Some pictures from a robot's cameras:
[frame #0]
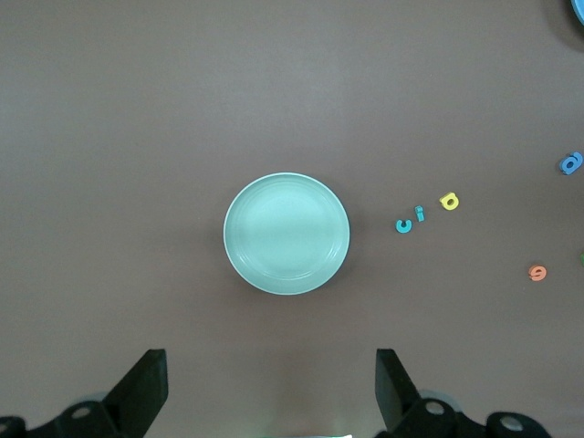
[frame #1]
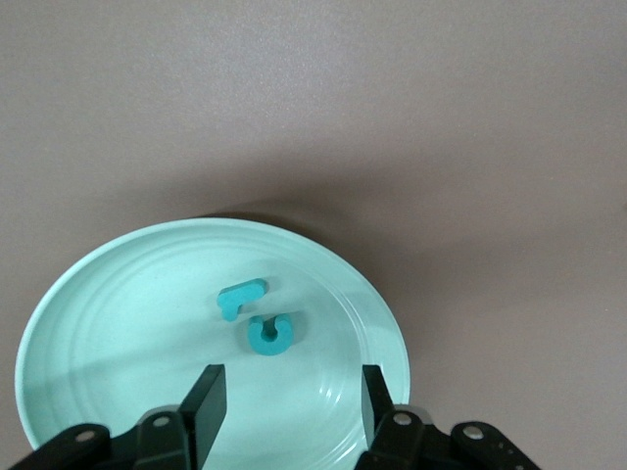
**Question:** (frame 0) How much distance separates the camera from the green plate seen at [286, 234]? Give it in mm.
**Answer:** 576

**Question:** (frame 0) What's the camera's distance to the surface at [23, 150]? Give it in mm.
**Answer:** 554

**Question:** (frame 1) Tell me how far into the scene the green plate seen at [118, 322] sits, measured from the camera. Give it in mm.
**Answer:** 199

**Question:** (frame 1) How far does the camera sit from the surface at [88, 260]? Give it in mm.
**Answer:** 172

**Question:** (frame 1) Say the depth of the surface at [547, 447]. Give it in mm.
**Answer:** 260

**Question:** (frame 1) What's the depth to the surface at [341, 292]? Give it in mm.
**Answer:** 197

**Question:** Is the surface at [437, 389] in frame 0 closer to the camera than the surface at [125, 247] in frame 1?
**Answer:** nope

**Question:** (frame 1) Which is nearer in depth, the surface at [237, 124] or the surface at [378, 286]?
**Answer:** surface at [237, 124]

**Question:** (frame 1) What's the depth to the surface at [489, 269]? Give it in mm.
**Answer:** 217

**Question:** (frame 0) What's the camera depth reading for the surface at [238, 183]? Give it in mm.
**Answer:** 564

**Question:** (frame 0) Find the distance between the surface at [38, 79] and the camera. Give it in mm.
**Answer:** 532

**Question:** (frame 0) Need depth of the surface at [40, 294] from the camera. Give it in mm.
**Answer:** 605

